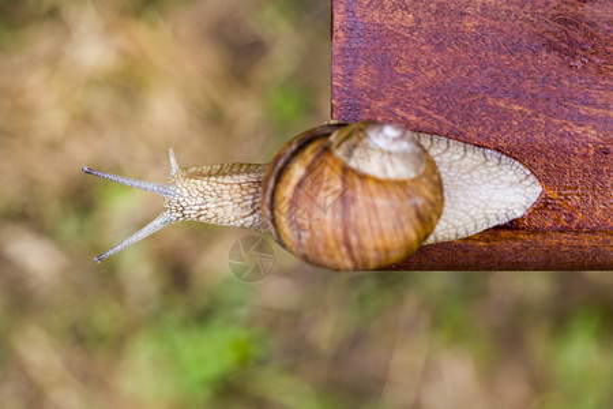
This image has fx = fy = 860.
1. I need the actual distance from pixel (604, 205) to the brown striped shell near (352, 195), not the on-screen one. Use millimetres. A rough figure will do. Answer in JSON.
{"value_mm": 60}
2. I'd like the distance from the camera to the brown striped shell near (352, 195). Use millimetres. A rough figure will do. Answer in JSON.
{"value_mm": 188}
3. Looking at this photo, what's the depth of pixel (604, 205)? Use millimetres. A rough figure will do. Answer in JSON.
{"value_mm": 198}
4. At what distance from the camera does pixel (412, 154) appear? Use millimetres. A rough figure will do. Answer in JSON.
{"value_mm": 187}
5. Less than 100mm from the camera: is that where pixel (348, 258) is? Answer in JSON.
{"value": false}
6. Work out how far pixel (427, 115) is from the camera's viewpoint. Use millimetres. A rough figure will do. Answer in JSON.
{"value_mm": 201}
